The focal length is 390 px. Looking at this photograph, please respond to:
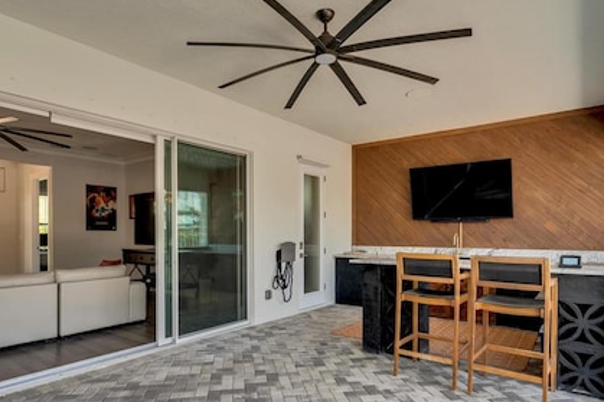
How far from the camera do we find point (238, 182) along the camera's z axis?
192 inches

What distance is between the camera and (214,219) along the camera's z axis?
451 cm

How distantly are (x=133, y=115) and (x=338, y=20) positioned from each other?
206 centimetres

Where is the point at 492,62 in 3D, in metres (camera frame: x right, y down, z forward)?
(1.72, -1.24, 3.57)

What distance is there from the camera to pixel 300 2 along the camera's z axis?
2.67 metres

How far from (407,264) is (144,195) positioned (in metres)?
5.85

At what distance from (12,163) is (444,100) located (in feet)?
24.9

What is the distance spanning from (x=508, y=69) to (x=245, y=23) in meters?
2.50

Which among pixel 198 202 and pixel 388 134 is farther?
pixel 388 134

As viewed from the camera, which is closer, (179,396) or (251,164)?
(179,396)

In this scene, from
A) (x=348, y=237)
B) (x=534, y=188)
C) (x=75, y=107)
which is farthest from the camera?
(x=348, y=237)

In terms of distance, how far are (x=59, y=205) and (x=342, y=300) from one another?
5271 mm

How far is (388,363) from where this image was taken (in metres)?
3.43

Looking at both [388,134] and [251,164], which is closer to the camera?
[251,164]

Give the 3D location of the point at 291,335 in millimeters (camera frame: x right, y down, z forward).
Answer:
(-118, 1537, 4365)

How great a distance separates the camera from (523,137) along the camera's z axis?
211 inches

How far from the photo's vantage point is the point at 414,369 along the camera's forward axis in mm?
3288

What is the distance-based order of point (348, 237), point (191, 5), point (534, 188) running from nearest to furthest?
point (191, 5), point (534, 188), point (348, 237)

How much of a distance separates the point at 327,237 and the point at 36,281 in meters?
3.92

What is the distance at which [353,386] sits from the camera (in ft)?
9.56

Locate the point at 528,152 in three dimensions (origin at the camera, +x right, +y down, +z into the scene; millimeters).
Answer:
(3077, -656, 5327)

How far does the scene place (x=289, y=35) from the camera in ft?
10.2

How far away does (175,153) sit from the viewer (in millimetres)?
4046
